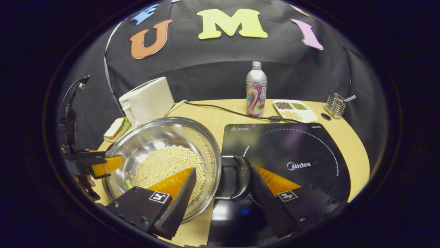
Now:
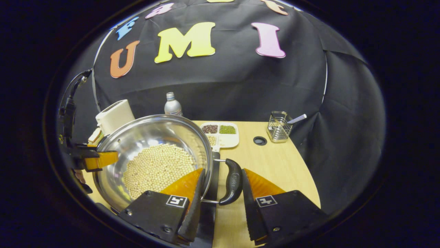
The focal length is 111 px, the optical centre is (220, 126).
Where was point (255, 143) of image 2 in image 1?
[323, 118]
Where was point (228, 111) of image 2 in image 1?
[282, 92]
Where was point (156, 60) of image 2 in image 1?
[200, 36]
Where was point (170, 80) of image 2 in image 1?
[220, 56]
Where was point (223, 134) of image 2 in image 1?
[299, 109]
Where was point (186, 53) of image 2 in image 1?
[238, 32]
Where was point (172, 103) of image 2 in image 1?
[259, 73]
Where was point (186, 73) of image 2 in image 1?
[241, 51]
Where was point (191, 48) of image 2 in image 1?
[242, 28]
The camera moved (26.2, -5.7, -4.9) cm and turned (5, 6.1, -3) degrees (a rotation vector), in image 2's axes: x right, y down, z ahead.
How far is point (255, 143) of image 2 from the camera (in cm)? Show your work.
Match in image 1: (323, 118)
Lens distortion: too large to triangulate
Depth by eye ≈ 37.9 cm
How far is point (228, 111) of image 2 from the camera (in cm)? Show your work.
Match in image 1: (282, 92)
Lens distortion: too large to triangulate
Depth by eye ≈ 63.6 cm
